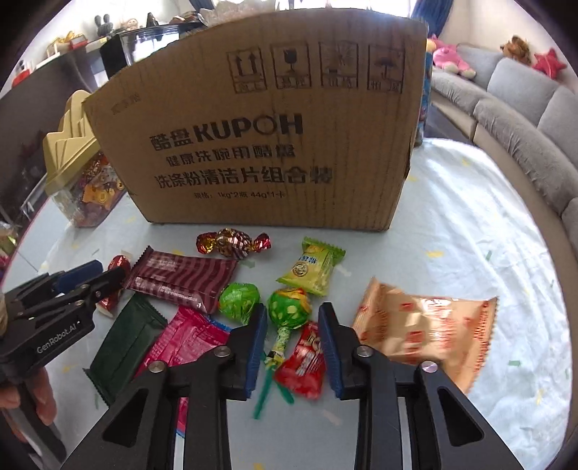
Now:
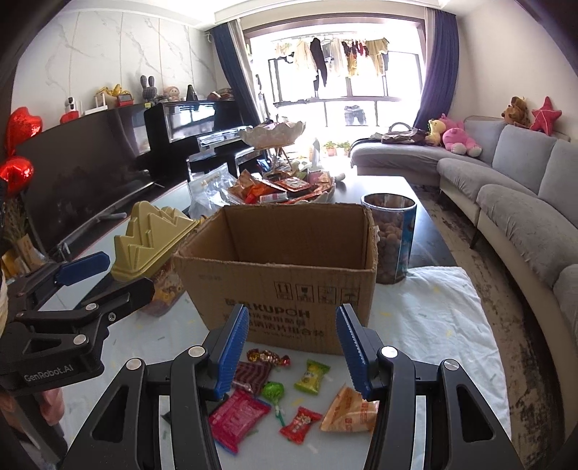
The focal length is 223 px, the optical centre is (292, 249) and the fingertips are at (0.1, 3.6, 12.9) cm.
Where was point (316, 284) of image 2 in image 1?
[315, 38]
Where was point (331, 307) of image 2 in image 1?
[347, 96]
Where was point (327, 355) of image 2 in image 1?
[339, 232]
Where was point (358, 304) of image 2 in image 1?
[402, 90]
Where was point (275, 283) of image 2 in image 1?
[230, 58]
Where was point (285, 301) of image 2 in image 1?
[252, 98]
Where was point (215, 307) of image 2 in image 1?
[143, 166]
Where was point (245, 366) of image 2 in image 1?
[193, 263]
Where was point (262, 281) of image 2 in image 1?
[205, 62]
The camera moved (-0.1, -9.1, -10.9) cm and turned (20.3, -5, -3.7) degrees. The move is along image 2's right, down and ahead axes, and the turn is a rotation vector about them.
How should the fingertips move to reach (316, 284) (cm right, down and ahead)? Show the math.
In image 1: (315, 38)
Lens distortion: too large to triangulate
Estimated depth ≈ 19.6 cm
Right of the camera ≈ 2.2 cm
Down from the camera ≈ 3.2 cm
From the fingertips = (right, down, depth) − fingertips = (2.2, 3.2, 19.6) − (0.1, 3.6, 12.9) = (2.1, -0.4, 6.7) cm
Would the fingertips close on that exact spot? no
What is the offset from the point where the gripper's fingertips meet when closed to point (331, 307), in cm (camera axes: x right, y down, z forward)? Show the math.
In image 1: (347, 96)
Lens distortion: too large to triangulate
Estimated depth ≈ 20.9 cm
Right of the camera ≈ 3.8 cm
Down from the camera ≈ 5.6 cm
From the fingertips = (right, down, depth) − fingertips = (3.8, 5.6, 20.9) − (0.1, 3.6, 12.9) = (3.7, 2.0, 8.0) cm
Would the fingertips close on that exact spot? no
